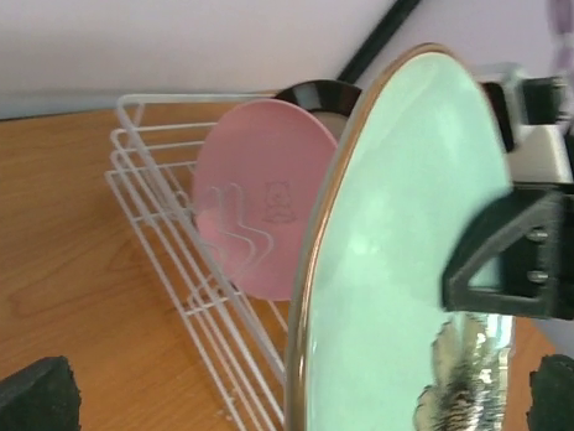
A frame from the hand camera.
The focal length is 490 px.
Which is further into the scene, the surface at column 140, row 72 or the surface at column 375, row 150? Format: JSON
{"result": "surface at column 140, row 72"}
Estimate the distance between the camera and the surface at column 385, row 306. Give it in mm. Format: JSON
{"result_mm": 156}
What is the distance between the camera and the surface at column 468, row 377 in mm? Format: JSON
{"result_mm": 223}
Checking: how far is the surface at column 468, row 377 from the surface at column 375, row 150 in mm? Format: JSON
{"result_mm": 141}
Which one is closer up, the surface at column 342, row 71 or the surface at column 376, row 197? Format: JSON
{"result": "surface at column 376, row 197"}
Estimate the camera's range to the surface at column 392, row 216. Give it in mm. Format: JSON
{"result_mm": 153}
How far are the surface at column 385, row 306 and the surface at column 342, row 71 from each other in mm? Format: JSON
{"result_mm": 880}
